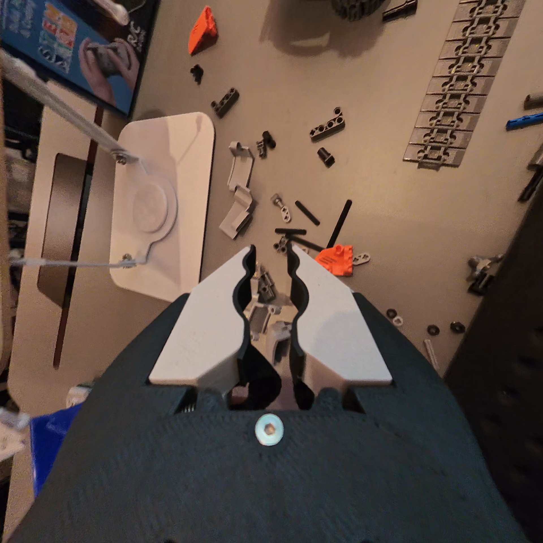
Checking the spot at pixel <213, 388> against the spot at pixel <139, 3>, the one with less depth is the spot at pixel <213, 388>.
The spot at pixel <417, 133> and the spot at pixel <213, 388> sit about 22.2 cm from each other.
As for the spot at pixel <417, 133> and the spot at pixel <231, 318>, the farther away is the spot at pixel <417, 133>.
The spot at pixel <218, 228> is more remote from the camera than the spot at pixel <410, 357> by 19.1 cm.
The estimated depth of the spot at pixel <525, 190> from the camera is 15.2 cm.
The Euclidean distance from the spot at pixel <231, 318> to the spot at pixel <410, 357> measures 5.8 cm.
